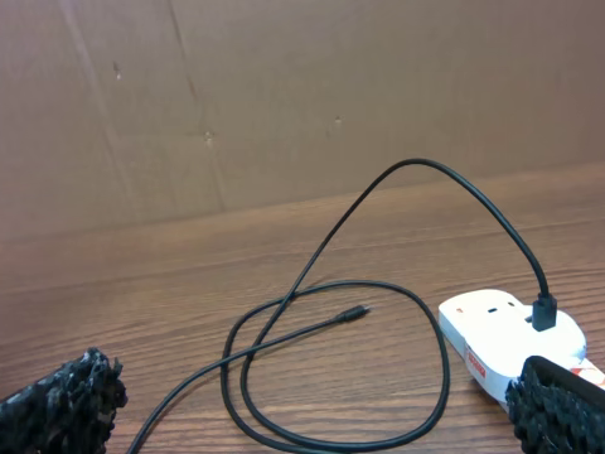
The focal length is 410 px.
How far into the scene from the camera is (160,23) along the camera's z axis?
0.546 m

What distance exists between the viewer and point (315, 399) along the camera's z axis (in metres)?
0.304

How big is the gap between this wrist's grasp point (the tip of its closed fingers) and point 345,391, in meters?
0.229

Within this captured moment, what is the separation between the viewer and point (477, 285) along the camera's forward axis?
38.1 cm

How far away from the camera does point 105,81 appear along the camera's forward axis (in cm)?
58.2

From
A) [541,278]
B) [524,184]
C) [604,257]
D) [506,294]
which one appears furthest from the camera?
[524,184]

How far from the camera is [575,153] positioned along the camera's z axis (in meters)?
0.592

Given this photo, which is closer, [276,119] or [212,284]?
[212,284]

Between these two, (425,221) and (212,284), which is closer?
(212,284)

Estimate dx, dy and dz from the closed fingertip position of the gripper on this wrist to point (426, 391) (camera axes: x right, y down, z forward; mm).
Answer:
(85, 84, 195)

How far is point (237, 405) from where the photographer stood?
31.2cm

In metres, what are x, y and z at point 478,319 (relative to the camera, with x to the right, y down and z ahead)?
(0.134, 0.070, 0.304)

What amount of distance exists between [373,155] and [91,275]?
42.3cm

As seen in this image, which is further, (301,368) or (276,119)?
(276,119)

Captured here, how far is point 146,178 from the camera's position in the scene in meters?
0.642

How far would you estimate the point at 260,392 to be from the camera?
31.9 cm

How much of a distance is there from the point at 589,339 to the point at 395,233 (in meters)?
0.235

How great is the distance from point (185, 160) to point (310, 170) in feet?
0.621

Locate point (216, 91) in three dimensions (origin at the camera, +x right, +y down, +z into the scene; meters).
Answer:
(-0.121, -0.191, 0.581)

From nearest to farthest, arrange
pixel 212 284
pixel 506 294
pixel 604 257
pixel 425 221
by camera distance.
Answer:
pixel 506 294 < pixel 604 257 < pixel 212 284 < pixel 425 221

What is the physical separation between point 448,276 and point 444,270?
0.012 meters

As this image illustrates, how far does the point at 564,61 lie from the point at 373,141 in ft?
0.915

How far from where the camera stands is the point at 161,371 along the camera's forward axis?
36.0cm

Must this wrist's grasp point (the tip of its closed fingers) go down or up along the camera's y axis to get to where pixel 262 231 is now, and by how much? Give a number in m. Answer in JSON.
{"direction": "up", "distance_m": 0.028}

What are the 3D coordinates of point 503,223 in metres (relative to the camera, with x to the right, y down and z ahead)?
(0.119, -0.002, 0.236)

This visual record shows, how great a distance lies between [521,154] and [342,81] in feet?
0.954

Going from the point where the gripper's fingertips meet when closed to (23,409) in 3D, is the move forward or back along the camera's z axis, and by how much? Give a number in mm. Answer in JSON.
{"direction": "back", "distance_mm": 26}
